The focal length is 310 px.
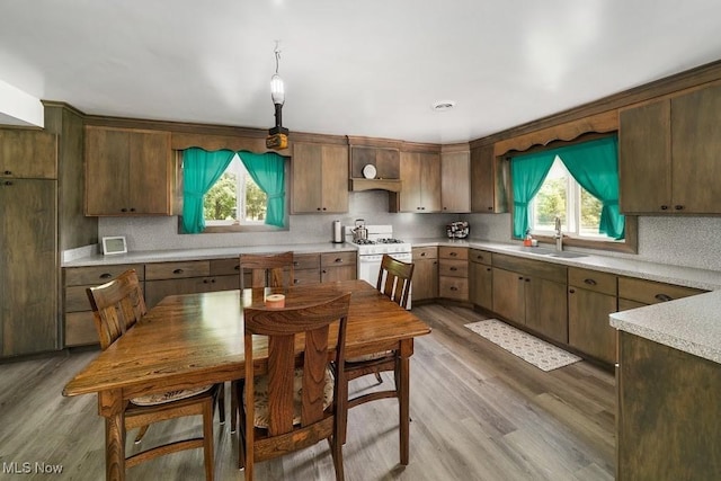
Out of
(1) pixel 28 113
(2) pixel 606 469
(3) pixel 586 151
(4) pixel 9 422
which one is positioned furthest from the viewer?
(3) pixel 586 151

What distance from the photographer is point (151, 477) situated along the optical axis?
1624 mm

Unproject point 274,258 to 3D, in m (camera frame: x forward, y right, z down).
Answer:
(2.57, -0.71, 0.15)

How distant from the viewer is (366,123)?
3.67m

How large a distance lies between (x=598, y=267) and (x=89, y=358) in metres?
4.69

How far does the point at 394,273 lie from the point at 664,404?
142cm

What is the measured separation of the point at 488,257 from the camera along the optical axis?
13.2ft

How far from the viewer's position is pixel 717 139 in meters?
2.20

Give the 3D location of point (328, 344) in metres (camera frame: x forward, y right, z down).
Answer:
(1.38, -0.14, 0.46)

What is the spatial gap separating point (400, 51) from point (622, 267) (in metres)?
2.46

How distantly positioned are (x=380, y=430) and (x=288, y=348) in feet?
3.76

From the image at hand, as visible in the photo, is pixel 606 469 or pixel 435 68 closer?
pixel 606 469

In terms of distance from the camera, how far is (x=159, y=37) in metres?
1.89

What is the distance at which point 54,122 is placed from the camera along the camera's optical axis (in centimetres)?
291

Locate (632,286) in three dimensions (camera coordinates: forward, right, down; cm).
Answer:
(246, 212, 36)

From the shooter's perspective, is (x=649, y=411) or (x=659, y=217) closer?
(x=649, y=411)

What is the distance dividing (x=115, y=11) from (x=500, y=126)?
3.77 meters

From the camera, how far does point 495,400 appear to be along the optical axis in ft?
7.41

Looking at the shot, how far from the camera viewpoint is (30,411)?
2160mm

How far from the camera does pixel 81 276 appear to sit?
9.84 feet

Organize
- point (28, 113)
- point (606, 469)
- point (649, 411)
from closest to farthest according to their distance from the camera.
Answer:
point (649, 411), point (606, 469), point (28, 113)

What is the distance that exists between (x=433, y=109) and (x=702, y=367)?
2.82 meters

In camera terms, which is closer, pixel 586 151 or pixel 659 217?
pixel 659 217
